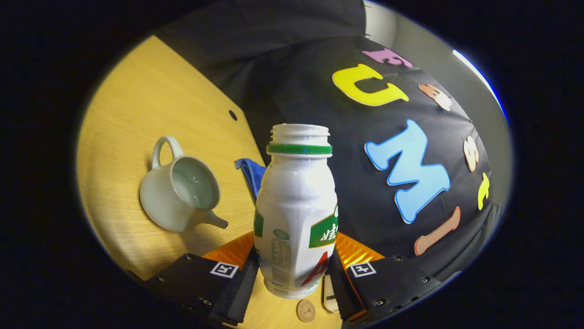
A straight line from the surface at (284,209) to the surface at (293,242) would be 2.4 cm long.
Of the two, the surface at (369,214) and the surface at (369,255), the farther is the surface at (369,214).
Of the surface at (344,211) and the surface at (293,242), the one nearer the lens is the surface at (293,242).
The segment joining the surface at (369,214) and the surface at (346,199) has a length of 10.6 cm.
